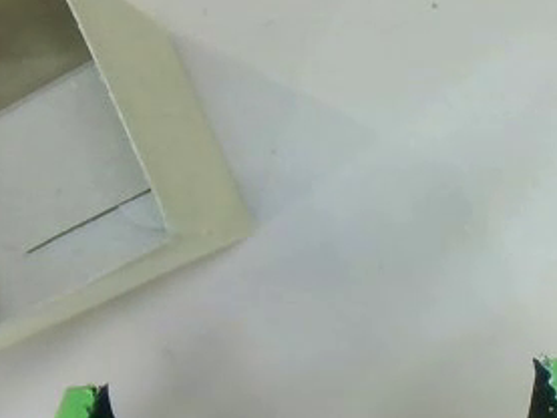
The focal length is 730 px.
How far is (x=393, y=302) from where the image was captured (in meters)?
0.24

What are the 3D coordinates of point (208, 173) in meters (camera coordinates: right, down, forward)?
(-0.021, -0.010, 0.217)

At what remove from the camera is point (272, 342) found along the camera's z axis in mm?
244

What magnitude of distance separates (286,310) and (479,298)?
0.212 feet

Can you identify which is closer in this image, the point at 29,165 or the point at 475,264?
the point at 475,264

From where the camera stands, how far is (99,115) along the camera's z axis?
260mm

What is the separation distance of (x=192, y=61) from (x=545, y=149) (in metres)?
0.13

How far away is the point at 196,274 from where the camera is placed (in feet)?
0.82

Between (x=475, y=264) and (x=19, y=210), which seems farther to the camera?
(x=19, y=210)

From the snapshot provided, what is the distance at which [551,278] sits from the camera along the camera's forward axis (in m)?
0.23

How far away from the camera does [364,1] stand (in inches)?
9.66

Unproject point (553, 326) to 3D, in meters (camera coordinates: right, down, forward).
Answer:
(0.091, 0.039, 0.227)

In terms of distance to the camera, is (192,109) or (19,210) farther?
(19,210)

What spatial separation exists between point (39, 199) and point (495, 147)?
0.17m

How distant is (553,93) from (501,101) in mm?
19

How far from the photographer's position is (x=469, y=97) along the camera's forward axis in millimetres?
237

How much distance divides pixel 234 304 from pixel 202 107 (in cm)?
6.9

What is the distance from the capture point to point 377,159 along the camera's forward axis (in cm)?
24.1

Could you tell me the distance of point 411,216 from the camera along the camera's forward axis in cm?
23.8

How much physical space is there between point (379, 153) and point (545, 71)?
64 millimetres

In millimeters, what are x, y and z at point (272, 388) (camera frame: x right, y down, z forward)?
(-2, 61, 243)
